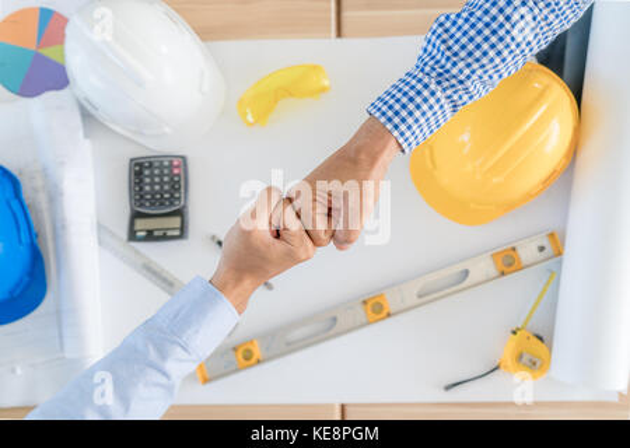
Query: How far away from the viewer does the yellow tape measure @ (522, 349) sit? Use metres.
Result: 1.13
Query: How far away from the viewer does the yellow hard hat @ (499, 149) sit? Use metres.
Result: 1.05
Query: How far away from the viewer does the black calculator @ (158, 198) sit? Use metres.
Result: 1.15
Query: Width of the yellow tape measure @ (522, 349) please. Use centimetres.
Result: 8
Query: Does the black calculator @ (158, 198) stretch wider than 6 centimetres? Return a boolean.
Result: true
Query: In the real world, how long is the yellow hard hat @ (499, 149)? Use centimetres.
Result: 28
